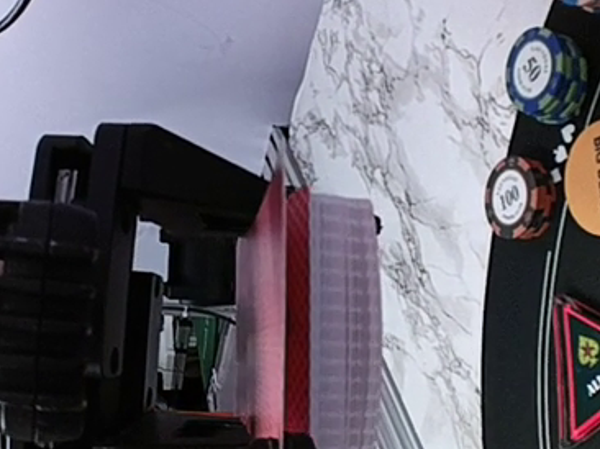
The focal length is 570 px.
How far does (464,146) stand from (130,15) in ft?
1.447

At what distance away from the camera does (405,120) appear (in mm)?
394

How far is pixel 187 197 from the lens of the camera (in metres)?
0.153

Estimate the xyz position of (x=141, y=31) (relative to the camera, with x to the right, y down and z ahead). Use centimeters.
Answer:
(-18.3, -22.2, 61.1)

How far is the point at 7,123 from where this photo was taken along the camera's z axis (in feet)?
2.130

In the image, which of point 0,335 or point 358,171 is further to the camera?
point 358,171

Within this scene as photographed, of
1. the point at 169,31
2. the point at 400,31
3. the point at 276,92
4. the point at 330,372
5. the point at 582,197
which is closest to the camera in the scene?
the point at 330,372

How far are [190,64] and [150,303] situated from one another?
52.1cm

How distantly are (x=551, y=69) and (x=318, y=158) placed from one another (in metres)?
0.346

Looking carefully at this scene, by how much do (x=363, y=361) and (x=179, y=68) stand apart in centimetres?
59.5

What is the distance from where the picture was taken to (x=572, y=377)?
0.222 metres

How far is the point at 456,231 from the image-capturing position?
12.96 inches

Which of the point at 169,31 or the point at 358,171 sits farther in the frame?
the point at 169,31

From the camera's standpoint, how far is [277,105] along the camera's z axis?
717 millimetres

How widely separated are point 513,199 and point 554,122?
1.63 inches

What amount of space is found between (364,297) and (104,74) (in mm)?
602

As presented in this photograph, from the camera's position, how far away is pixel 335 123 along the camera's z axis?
1.706 feet

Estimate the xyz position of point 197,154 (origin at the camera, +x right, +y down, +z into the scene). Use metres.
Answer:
(-0.029, -0.019, 0.155)

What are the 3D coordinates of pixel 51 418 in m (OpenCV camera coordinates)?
(-0.032, 0.026, 0.067)

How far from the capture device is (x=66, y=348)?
2.75 inches

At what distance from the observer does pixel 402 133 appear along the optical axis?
39.7cm

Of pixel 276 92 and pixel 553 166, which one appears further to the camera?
pixel 276 92

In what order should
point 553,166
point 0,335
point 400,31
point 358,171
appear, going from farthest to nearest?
point 358,171 → point 400,31 → point 553,166 → point 0,335
